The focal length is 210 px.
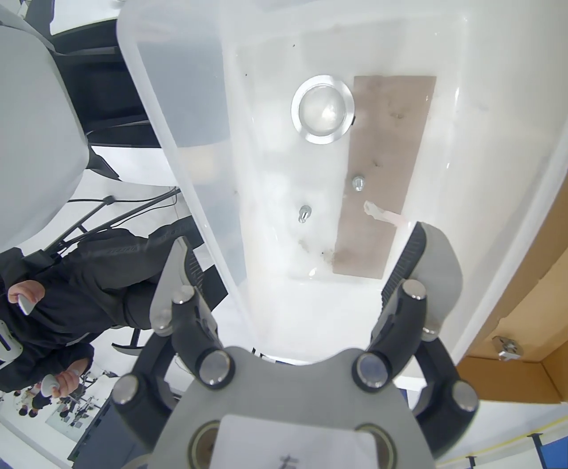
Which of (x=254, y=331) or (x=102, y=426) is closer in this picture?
(x=254, y=331)

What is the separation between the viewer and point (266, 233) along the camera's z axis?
10.41 inches

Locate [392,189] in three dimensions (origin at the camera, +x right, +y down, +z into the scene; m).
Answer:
(0.095, -0.034, 0.205)

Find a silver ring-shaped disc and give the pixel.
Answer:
(321, 109)

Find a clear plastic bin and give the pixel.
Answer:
[187, 146]

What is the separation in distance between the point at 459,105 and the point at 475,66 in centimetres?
2.6

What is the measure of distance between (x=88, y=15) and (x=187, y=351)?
798 millimetres

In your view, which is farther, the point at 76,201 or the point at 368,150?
the point at 76,201

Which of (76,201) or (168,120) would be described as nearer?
(168,120)

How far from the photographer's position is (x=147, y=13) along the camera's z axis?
0.085m

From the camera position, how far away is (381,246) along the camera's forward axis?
24.4 cm

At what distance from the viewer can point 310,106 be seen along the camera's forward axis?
17.4 cm

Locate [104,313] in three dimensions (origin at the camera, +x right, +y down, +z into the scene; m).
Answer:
(-0.753, 0.354, 0.790)

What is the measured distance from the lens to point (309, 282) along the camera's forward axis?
30.2cm

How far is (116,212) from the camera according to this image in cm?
133.6

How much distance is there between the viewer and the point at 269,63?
16.4 cm

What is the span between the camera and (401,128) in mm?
174

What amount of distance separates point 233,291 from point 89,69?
65.0 cm

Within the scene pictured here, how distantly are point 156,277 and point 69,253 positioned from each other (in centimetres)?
32.8
